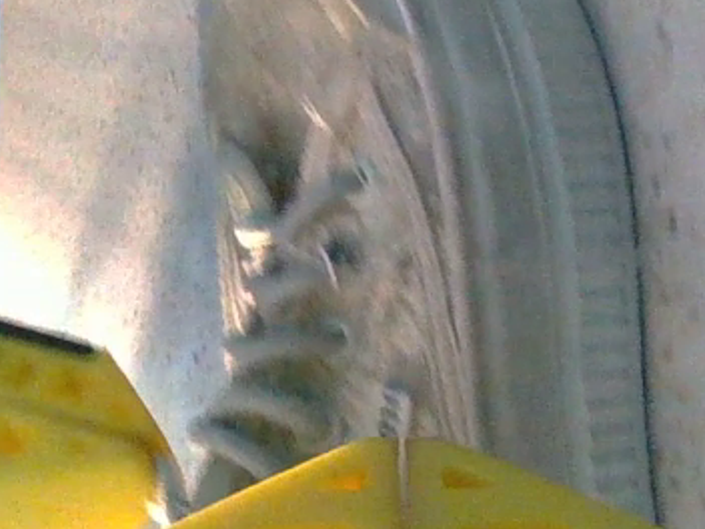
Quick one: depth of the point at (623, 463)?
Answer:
148 millimeters
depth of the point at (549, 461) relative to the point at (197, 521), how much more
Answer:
64 millimeters
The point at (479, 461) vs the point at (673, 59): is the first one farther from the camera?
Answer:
no
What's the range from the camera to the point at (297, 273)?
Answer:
157 millimeters
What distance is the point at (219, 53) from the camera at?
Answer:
190 millimeters
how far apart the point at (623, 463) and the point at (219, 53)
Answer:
129 millimeters
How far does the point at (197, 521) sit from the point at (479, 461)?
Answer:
29 millimeters
